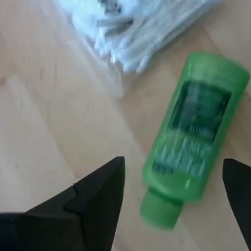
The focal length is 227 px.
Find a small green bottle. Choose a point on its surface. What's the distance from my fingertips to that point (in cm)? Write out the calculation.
Where the fingertips would meet: at (174, 167), depth: about 11.0 cm
Small green bottle: at (194, 132), depth: about 12.0 cm
Forward = object depth - fingertip depth = 12.0 - 11.0 = 1.0 cm
Right of the fingertips: about 1.1 cm
Down from the fingertips: about -1.6 cm
Distance = sqrt(forward^2 + right^2 + down^2) = sqrt(1.0^2 + 1.1^2 + (-1.6)^2) = 2.2 cm
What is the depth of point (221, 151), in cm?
14.4
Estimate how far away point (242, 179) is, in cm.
8.7
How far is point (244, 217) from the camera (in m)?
0.086
